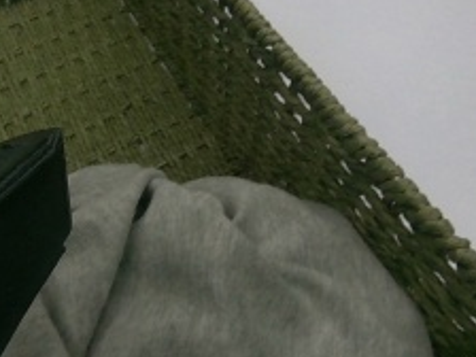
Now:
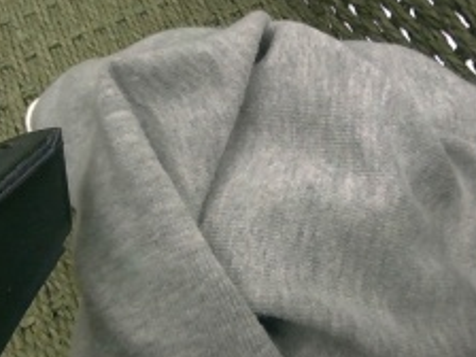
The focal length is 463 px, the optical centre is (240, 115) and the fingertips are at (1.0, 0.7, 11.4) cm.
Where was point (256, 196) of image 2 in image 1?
[130, 338]
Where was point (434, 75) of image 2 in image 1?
[291, 210]
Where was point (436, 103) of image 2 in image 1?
[291, 235]
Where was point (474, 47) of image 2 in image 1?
[328, 180]
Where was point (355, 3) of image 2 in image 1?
[249, 131]
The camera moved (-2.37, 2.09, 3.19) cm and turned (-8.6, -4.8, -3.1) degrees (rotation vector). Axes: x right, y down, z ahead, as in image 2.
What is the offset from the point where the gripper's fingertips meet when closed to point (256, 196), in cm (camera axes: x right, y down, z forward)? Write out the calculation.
Match in image 1: (130, 338)
Lens distortion: small
With the camera's turn undone = (130, 338) rotated by (8.6, 4.8, 3.1) degrees = (166, 250)
Parallax in x = 166 - 256 = -90 px
Pixels from centre = 166 - 240 = -74 px
Depth = (focal length * move right - pixels from centre * move ahead) / parallax = (463 * (-2.37) - (-74) * 3.19) / (-90) = (-1097.31 - (-236.06)) / (-90) = -861.25 / (-90) = 9.6 cm
Right of the camera = (x - centre x) * depth / focal length = (256 - 240) * 9.6 / 463 = 0.3 cm
Down from the camera = (y - centre y) * depth / focal length = (196 - 115) * 9.6 / 463 = 1.7 cm
Offset = (right, down, depth) - fingertips = (0.3, 1.7, 9.6) - (1.0, 0.7, 11.4) = (-0.7, 1.0, -1.8) cm
Is that point where the fingertips would close? yes
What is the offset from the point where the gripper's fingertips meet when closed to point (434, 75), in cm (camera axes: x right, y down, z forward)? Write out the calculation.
Match in image 1: (291, 210)
Lens distortion: small
With the camera's turn undone = (291, 210) rotated by (8.6, 4.8, 3.1) degrees = (326, 144)
Parallax in x = 326 - 434 = -108 px
Pixels from centre = 326 - 240 = 86 px
Depth = (focal length * move right - pixels from centre * move ahead) / parallax = (463 * (-2.37) - 86 * 3.19) / (-108) = (-1097.31 - 274.34) / (-108) = -1371.65 / (-108) = 12.7 cm
Right of the camera = (x - centre x) * depth / focal length = (434 - 240) * 12.7 / 463 = 5.3 cm
Down from the camera = (y - centre y) * depth / focal length = (75 - 115) * 12.7 / 463 = -1.1 cm
Offset = (right, down, depth) - fingertips = (5.3, -1.1, 12.7) - (1.0, 0.7, 11.4) = (4.3, -1.8, 1.3) cm
Is that point where the fingertips would close? no
